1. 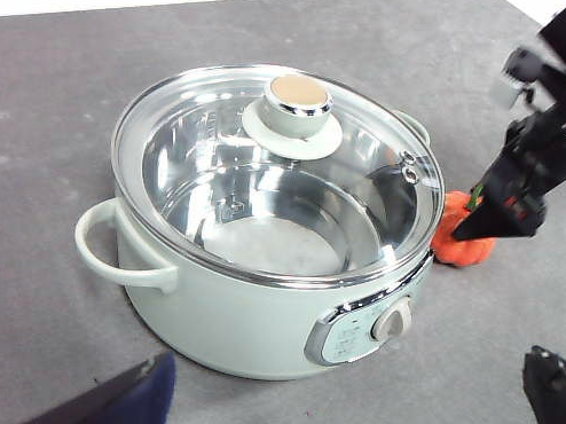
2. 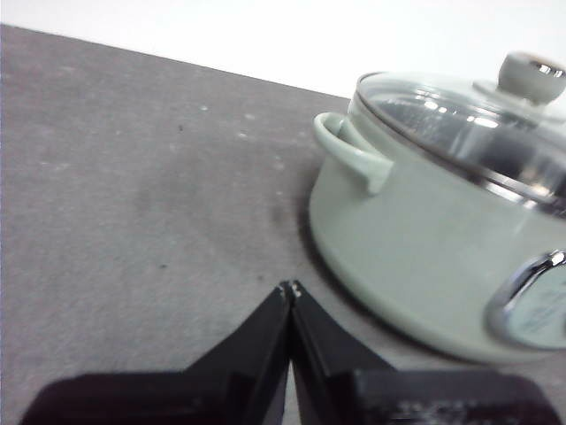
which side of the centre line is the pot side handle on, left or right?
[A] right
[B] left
A
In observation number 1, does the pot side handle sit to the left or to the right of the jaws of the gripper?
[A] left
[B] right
A
